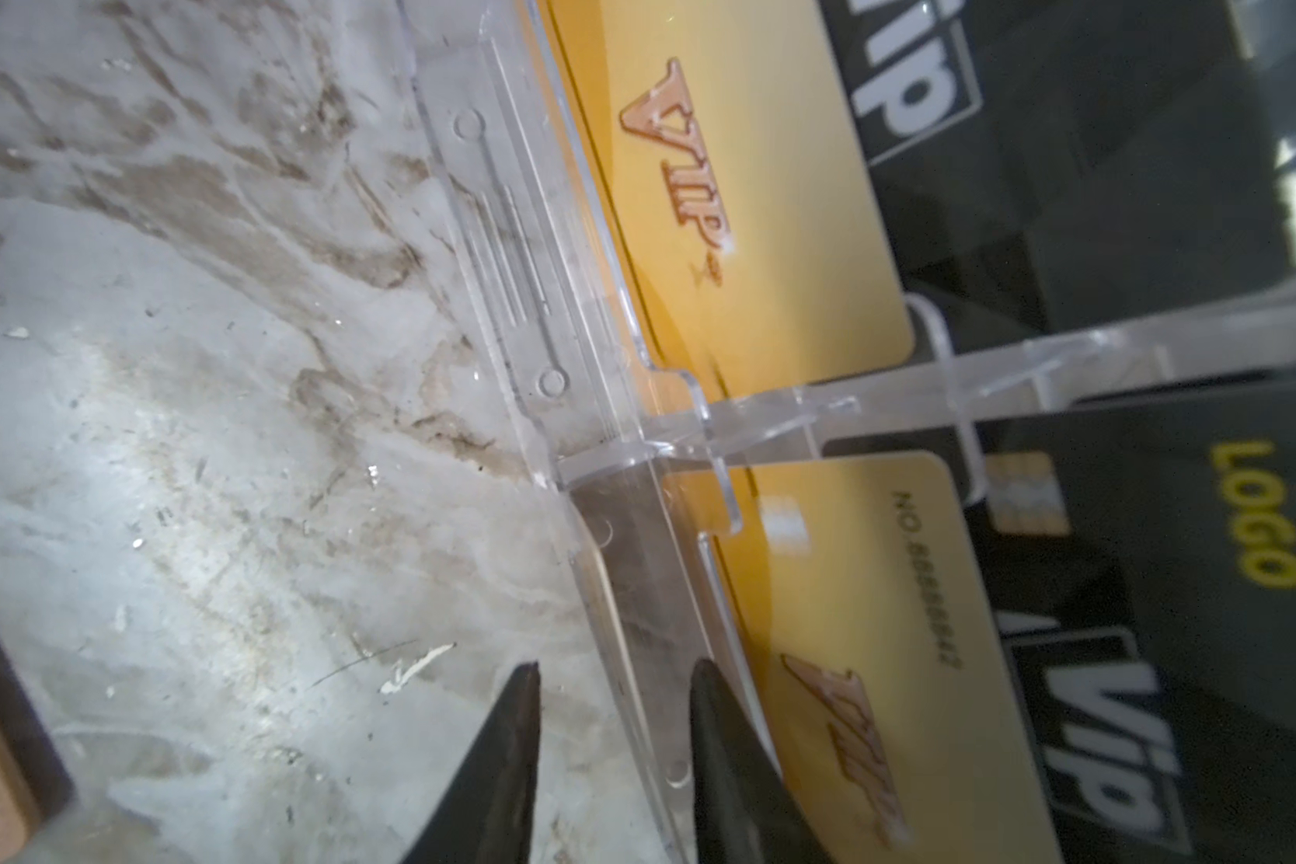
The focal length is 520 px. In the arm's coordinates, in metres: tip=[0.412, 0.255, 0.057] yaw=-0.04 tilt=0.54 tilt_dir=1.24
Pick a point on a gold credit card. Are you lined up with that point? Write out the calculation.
Gold credit card: at (680, 20)
Where the gripper would land: (593, 616)
Gap right in the picture: about 0.006 m
Gap up in the picture: about 0.105 m
Picture right, in the arm's axes = (cos(yaw), sin(yaw)) = (cos(-0.04), sin(-0.04)) = (0.999, -0.040)
Picture up, in the arm's axes = (-sin(yaw), cos(yaw)) = (0.040, 0.999)
Move = gap right * picture right + gap up * picture up = 0.006 * (0.999, -0.040) + 0.105 * (0.040, 0.999) = (0.010, 0.105) m
New position = tip + move = (0.412, 0.255) + (0.010, 0.105) = (0.422, 0.360) m
Distance to move = sqrt(0.010^2 + 0.105^2) = 0.105 m
Lined up (within 0.02 m)? 0.105 >= 0.02, so no
